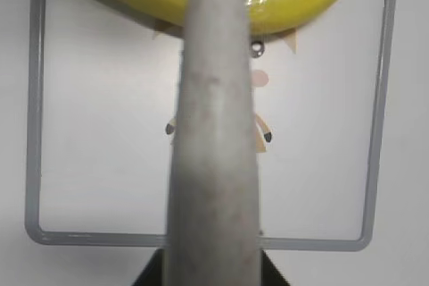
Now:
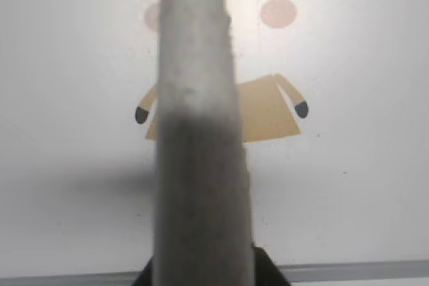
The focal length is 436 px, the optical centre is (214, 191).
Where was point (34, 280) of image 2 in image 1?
[80, 234]
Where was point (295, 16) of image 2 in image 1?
[268, 81]
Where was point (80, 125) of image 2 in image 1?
[129, 131]
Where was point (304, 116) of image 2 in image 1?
[269, 141]
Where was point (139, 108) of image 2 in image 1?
[168, 124]
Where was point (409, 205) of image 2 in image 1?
[327, 202]
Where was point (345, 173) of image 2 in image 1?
[291, 179]
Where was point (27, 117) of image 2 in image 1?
[94, 122]
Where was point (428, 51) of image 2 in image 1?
[340, 112]
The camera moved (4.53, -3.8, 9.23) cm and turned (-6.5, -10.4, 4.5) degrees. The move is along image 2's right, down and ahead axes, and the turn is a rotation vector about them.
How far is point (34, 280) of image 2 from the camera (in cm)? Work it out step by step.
Same point in image 1: (80, 234)
Lens distortion: small
Without the rotation = (80, 234) rotated by (6.5, 10.4, -4.5) degrees = (165, 191)
Shift in x = 165 - 34 = 131 px
Pixels from centre = 165 - 214 = -49 px
Depth = (focal length · move right - pixels from centre · move ahead) / shift = (436 · 4.53 - (-49) · 9.23) / 131 = (1975.08 - (-452.27)) / 131 = 2427.35 / 131 = 18.5 cm
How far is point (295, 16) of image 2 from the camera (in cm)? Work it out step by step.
Same point in image 1: (268, 81)
Lens distortion: small
Without the rotation = (268, 81) rotated by (6.5, 10.4, -4.5) degrees = (343, 13)
Shift in x = 343 - 295 = 48 px
Pixels from centre = 343 - 214 = 129 px
Depth = (focal length · move right - pixels from centre · move ahead) / shift = (436 · 4.53 - 129 · 9.23) / 48 = (1975.08 - 1190.67) / 48 = 784.41 / 48 = 16.3 cm
